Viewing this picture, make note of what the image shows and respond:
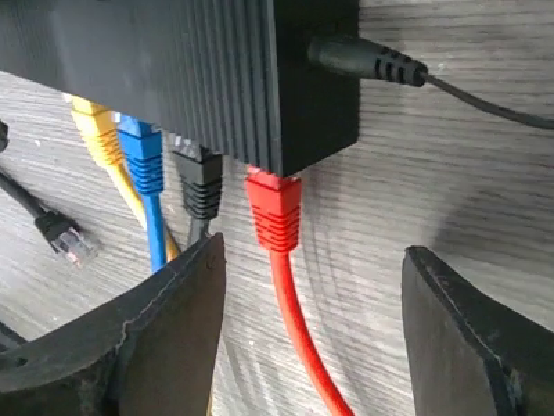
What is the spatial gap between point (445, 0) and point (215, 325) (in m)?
0.087

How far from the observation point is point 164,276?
0.117 metres

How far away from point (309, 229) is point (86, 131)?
8.9 cm

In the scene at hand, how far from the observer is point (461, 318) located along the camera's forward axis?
9.2 centimetres

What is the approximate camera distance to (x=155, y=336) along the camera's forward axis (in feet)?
0.298

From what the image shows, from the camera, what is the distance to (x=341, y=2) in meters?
0.127

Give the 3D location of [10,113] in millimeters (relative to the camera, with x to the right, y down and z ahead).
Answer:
(-130, -47, 300)

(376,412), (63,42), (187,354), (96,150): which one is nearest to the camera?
(187,354)

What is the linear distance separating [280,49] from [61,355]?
0.230ft

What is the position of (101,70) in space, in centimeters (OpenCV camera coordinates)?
(-4.7, -3.7, 16.4)

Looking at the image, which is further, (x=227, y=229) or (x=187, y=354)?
(x=227, y=229)

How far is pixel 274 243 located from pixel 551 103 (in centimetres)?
8.2

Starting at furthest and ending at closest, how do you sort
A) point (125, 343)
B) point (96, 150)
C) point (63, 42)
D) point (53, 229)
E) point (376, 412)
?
1. point (53, 229)
2. point (96, 150)
3. point (376, 412)
4. point (63, 42)
5. point (125, 343)

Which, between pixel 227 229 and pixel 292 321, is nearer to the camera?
pixel 292 321

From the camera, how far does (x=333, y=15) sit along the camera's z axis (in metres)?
0.127

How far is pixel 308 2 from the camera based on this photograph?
0.120m

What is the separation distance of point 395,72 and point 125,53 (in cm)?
7.5

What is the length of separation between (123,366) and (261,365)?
164mm

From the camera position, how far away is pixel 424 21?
0.125 m

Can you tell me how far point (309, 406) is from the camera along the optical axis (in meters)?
0.224

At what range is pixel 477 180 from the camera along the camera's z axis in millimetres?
133

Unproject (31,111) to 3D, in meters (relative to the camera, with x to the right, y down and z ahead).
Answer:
(-0.113, -0.045, 0.283)

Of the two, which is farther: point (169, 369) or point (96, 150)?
point (96, 150)
